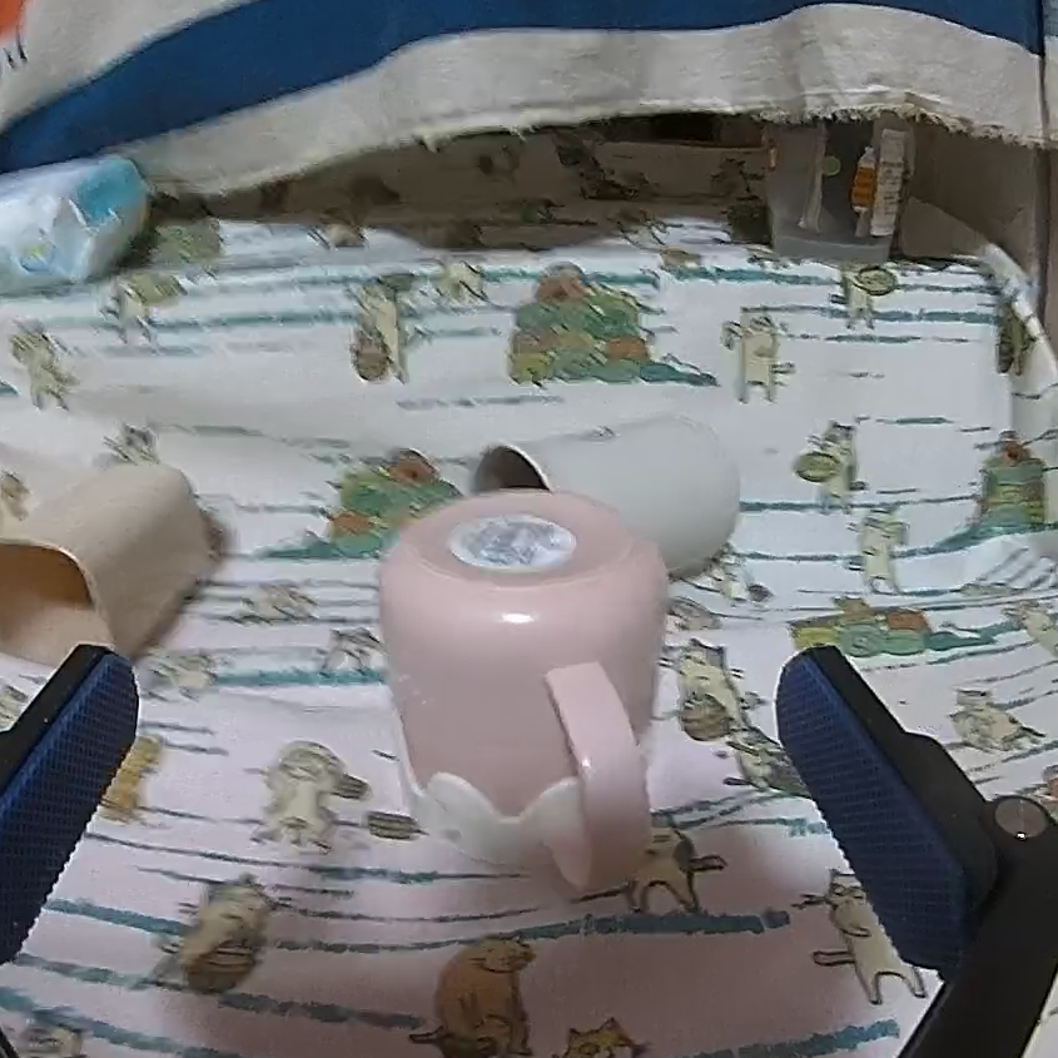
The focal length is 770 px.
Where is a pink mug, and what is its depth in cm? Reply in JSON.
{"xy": [525, 610], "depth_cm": 18.5}
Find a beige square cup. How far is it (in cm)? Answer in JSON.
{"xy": [108, 559], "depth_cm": 29.2}
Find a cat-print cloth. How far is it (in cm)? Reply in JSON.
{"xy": [261, 994], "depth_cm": 15.3}
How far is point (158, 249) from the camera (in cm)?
45.6
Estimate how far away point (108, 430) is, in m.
0.398
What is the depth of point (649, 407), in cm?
39.7
